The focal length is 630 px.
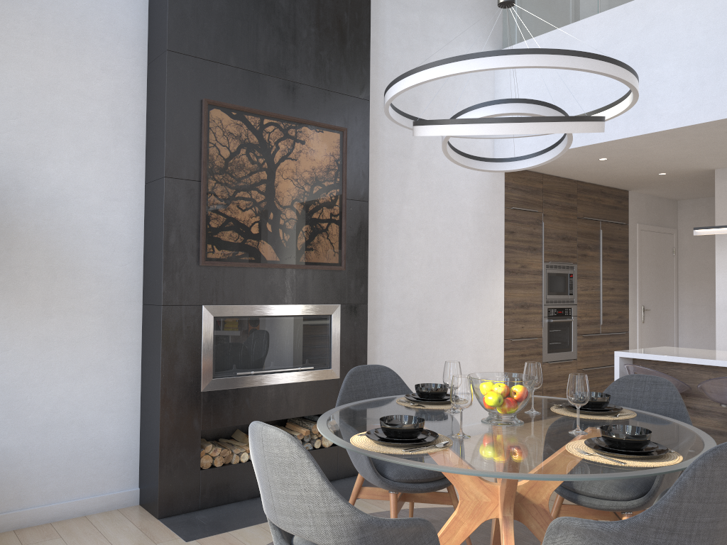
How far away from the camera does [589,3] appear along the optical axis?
17.2 feet

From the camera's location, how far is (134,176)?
3.81m

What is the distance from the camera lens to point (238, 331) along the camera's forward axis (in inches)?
153

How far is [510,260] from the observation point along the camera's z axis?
599 centimetres

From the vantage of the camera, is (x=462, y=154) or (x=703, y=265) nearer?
(x=462, y=154)

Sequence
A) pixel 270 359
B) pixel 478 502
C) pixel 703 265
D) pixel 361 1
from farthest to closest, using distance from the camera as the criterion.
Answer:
1. pixel 703 265
2. pixel 361 1
3. pixel 270 359
4. pixel 478 502

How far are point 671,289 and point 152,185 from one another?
6.69m

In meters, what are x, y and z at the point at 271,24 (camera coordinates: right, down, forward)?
(-0.59, -1.60, 4.05)

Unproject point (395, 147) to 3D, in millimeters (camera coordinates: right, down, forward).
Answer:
(263, -1019, 5120)

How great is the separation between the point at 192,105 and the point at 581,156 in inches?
136

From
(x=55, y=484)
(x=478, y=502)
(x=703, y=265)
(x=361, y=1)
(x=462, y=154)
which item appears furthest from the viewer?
(x=703, y=265)

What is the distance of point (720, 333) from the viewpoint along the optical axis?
5968mm

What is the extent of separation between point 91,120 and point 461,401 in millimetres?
2746

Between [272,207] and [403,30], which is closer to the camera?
[272,207]

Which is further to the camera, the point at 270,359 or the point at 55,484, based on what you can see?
the point at 270,359

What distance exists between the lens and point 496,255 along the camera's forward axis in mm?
5876

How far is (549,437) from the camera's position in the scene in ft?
7.50

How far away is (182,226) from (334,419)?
1.68 metres

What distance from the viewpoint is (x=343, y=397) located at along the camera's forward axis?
10.7 feet

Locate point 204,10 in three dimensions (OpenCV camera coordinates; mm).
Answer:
(-953, -1568, 3764)

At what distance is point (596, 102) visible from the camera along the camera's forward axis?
507 centimetres

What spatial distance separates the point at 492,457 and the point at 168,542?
2.03 m

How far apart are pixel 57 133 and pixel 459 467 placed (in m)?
2.94
